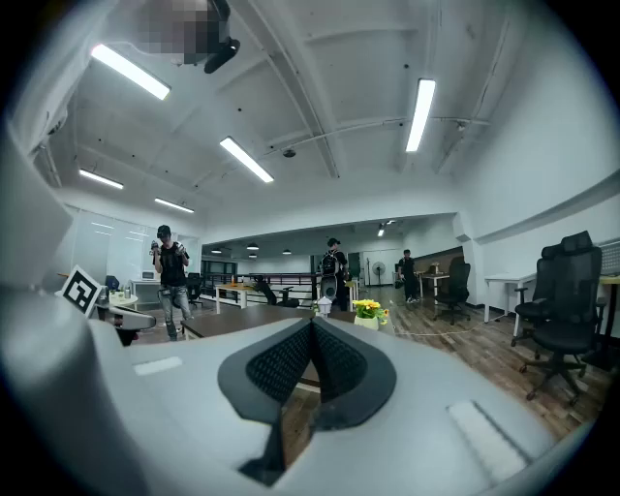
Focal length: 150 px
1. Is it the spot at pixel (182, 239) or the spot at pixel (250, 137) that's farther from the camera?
the spot at pixel (182, 239)
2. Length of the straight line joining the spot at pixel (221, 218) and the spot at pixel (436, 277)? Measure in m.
~6.69 meters
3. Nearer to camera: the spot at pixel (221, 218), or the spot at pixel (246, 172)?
the spot at pixel (246, 172)
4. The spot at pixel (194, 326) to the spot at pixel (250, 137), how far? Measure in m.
~3.08 meters
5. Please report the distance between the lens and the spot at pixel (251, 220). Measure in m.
~4.12 meters
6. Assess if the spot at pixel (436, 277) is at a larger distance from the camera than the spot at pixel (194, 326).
yes
